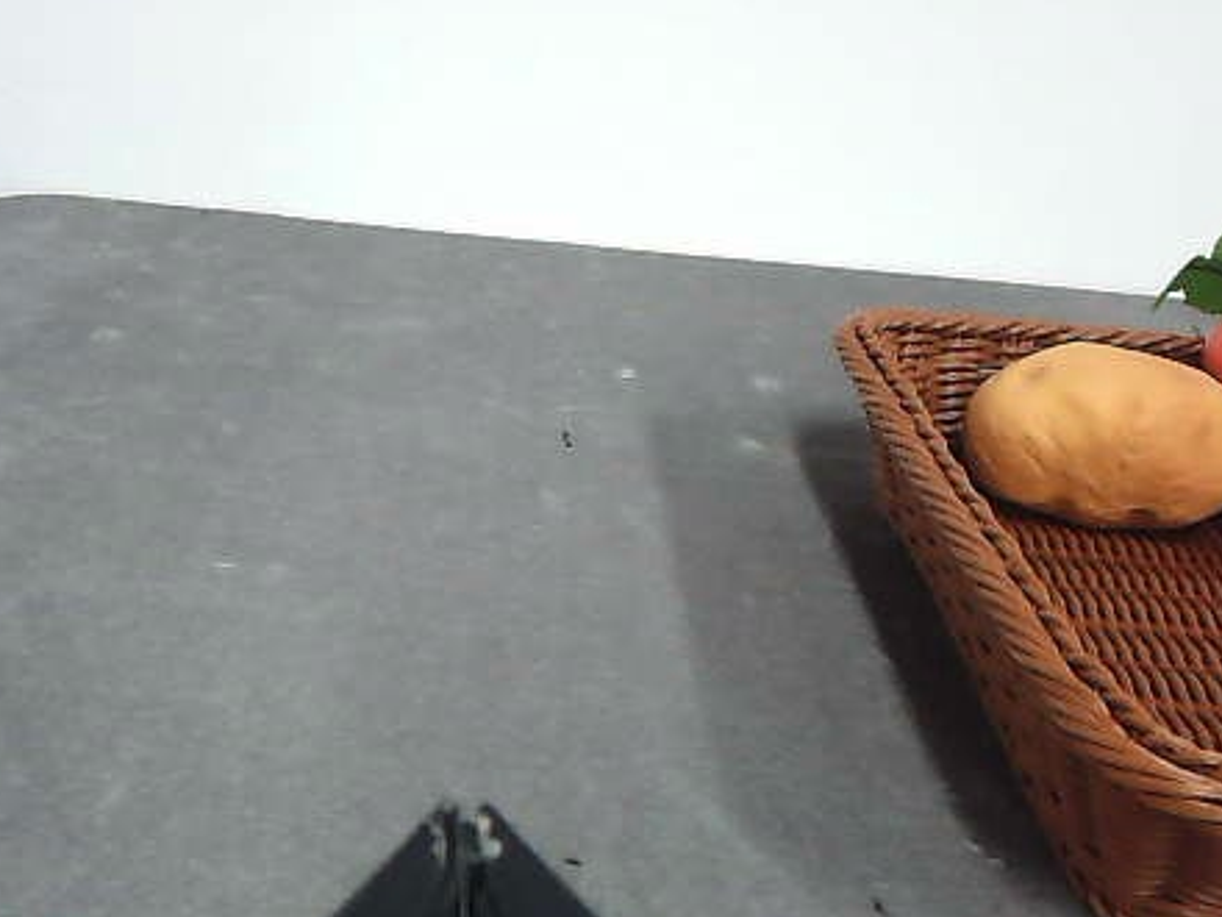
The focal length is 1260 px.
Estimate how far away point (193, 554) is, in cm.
40.6
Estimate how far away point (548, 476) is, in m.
0.475
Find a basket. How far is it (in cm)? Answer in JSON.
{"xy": [1151, 668], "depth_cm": 37.4}
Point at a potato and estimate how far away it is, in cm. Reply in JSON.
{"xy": [1101, 437], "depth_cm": 41.7}
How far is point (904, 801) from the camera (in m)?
0.330
